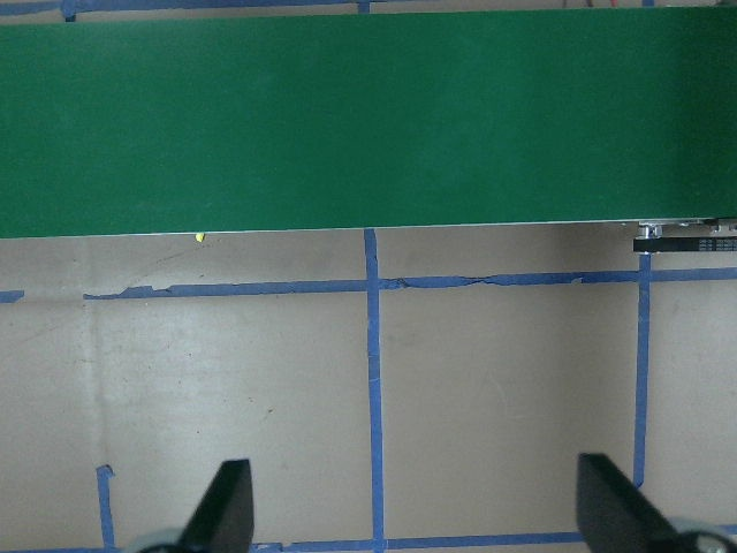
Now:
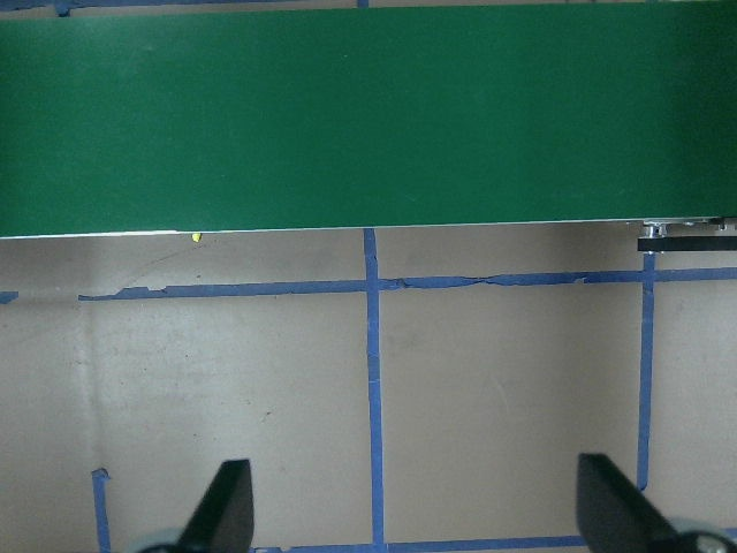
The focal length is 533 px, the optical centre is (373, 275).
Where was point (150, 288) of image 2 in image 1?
[154, 287]
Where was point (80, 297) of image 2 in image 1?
[85, 296]
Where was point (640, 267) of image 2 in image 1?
[637, 268]
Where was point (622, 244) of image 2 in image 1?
[618, 245]
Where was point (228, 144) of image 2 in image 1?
[232, 146]
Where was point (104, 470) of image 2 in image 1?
[108, 467]
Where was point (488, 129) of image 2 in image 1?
[487, 132]
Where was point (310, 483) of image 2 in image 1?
[311, 480]
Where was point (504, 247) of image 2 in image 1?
[503, 247]
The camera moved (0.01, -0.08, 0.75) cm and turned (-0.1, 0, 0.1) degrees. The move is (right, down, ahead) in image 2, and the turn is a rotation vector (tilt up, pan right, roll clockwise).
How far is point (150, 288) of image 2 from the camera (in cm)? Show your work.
Match in image 1: (154, 287)
Lens distortion: small
Without the rotation = (154, 287) rotated by (0.1, 0, -0.1) degrees = (154, 286)
Disparity in x = 154 − 150 = 4 px, too small to triangulate
Depth ≈ 45.9 cm
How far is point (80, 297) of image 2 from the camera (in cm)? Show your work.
Match in image 1: (85, 296)
Lens distortion: small
Without the rotation = (85, 296) rotated by (0.1, 0, -0.1) degrees = (85, 296)
Disparity in x = 85 − 80 = 5 px, too small to triangulate
Depth ≈ 45.9 cm
